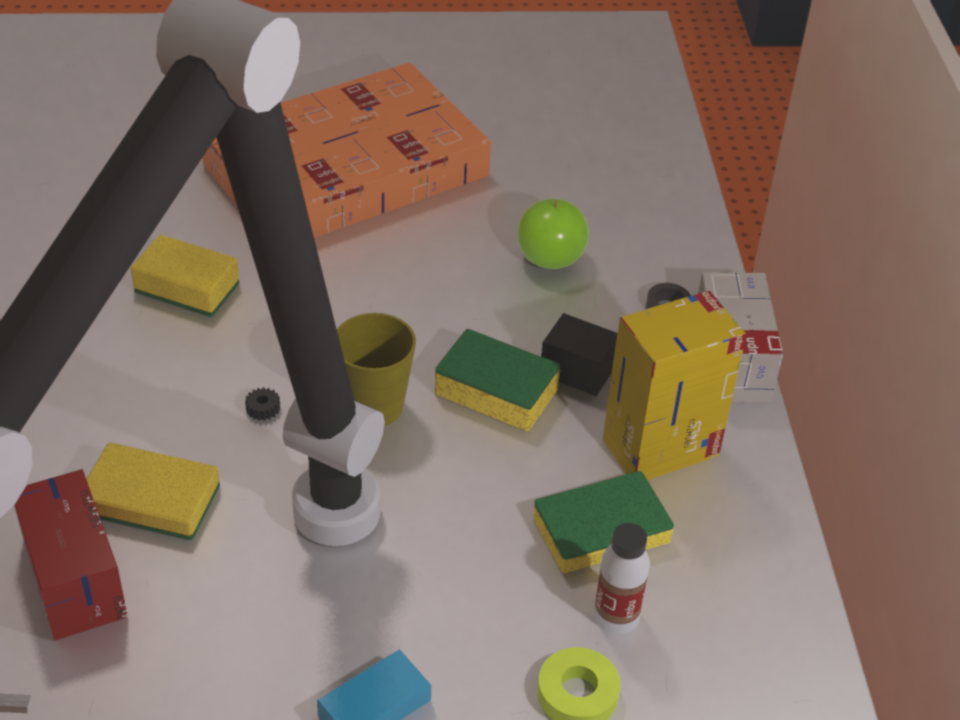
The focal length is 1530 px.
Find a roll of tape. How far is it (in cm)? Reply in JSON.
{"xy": [584, 669], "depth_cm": 133.5}
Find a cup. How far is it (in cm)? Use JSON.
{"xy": [378, 350], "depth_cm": 155.9}
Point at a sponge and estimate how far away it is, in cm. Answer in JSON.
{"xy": [595, 516], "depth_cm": 144.3}
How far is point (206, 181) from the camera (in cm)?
182.4
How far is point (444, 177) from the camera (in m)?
1.812
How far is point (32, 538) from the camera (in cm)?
134.0
